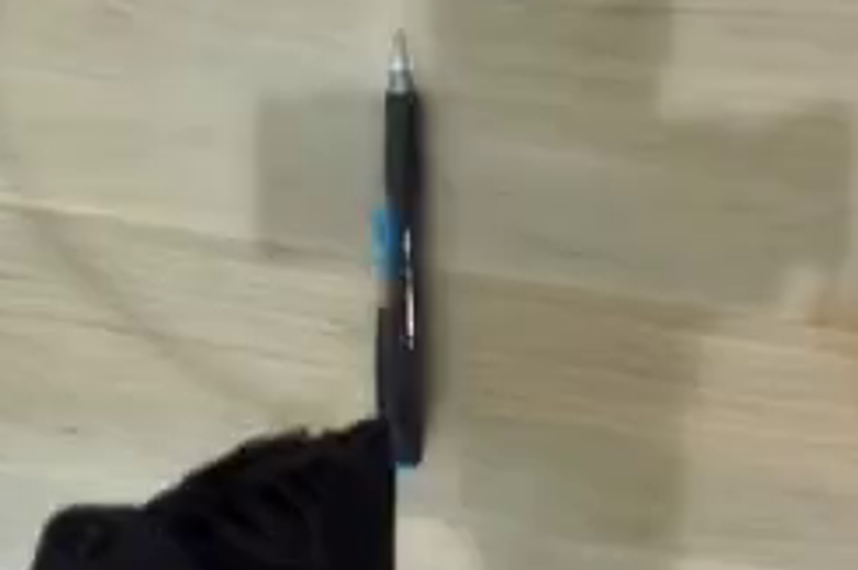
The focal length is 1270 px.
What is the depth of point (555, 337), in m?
0.436
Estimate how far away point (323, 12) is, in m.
0.408
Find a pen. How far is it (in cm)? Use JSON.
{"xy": [400, 222], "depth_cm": 41.9}
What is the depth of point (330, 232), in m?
0.427
